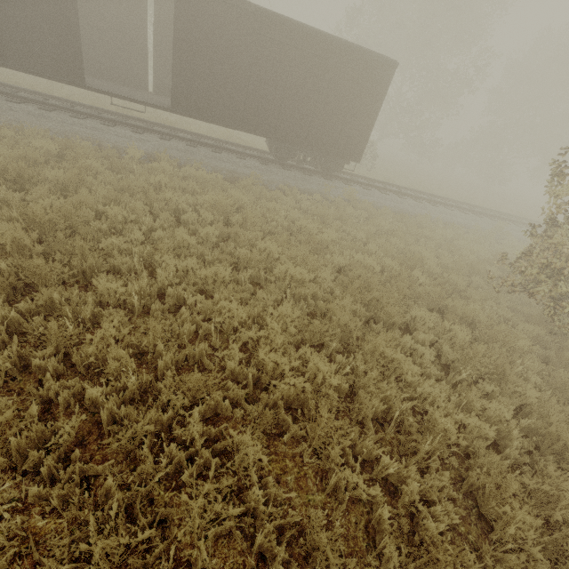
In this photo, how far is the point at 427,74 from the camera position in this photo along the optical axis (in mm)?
22906

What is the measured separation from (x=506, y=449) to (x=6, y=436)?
247 inches

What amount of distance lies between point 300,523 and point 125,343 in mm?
2977

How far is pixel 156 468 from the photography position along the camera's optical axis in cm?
275

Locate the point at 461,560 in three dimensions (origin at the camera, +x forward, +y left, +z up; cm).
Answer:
(267, -166, -259)

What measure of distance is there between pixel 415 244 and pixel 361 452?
897 centimetres

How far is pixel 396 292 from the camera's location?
20.6 ft

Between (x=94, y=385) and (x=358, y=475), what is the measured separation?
3.34 metres

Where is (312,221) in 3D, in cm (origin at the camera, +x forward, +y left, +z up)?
(907, -89, 200)

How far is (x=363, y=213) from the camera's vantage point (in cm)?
1162

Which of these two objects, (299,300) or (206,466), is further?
(299,300)

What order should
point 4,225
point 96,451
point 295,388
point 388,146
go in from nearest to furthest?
1. point 96,451
2. point 295,388
3. point 4,225
4. point 388,146

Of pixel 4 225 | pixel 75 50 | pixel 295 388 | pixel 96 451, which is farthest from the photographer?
pixel 75 50

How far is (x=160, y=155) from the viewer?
33.1ft

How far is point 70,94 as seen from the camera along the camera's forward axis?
1614 centimetres

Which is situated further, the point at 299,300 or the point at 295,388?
the point at 299,300

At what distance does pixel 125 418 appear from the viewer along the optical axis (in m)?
3.13

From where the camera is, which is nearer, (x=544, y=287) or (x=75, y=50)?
(x=544, y=287)

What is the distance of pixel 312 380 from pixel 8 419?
3387 millimetres

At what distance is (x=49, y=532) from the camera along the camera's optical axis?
246 centimetres

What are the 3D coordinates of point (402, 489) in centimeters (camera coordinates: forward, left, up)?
(327, -135, -236)

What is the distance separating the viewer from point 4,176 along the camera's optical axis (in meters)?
6.33

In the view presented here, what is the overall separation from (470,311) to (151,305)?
6.85 meters
